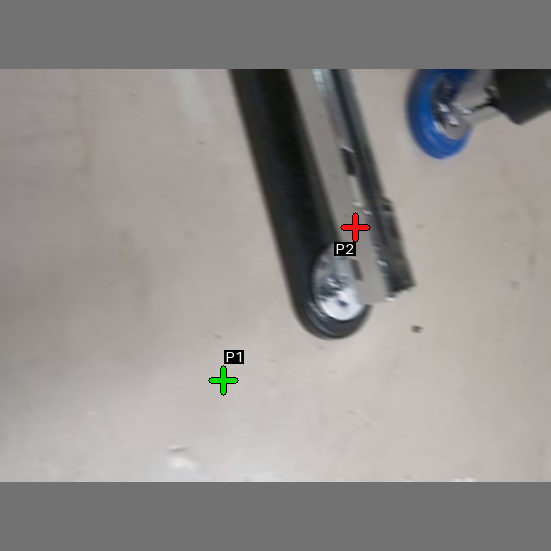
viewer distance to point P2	20.2 centimeters.
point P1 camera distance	20.2 centimeters.
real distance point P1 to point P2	6.8 centimeters.
